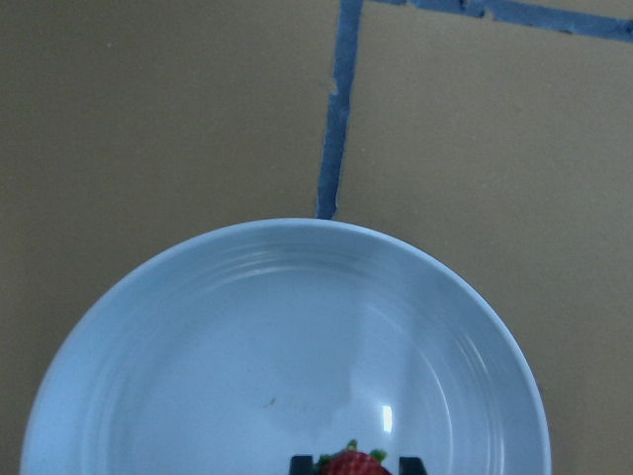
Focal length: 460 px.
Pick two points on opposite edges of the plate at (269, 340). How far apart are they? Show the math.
Real span ≈ 17.0 cm
Opposite edges: (61, 346), (517, 346)
Span in pixels = 517 − 61 = 456 px
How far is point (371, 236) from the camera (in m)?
0.17
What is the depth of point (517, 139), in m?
0.20
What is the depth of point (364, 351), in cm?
19.7
